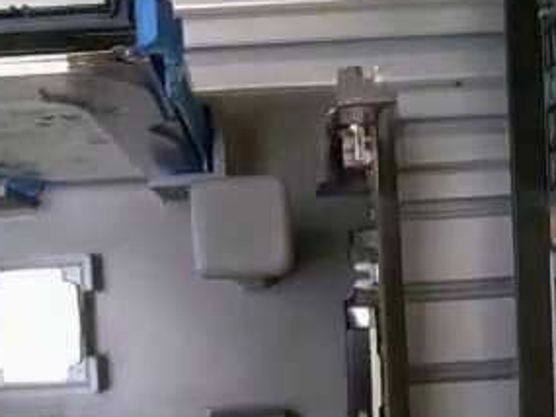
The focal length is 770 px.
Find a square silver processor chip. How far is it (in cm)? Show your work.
Pixel: (36, 310)
Opposite edges: (35, 268), (42, 385)
Span in pixels = sqrt((42 - 35)**2 + (385 - 268)**2) = 117 px
Physical span ~ 5.3 cm
Depth = focal length * physical span / span in pixels = 770 * 5.3 / 117 = 34.9 cm
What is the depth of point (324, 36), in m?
0.369
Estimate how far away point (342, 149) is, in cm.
30.6
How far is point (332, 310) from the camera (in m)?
0.359
